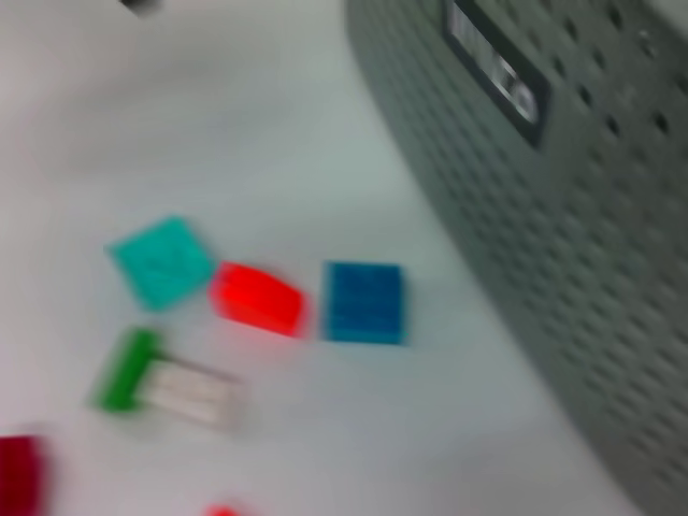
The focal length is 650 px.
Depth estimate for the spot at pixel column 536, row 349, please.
around 22.3 centimetres

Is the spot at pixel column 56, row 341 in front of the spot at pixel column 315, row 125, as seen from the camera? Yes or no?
yes

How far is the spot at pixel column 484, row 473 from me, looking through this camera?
around 22.5 centimetres

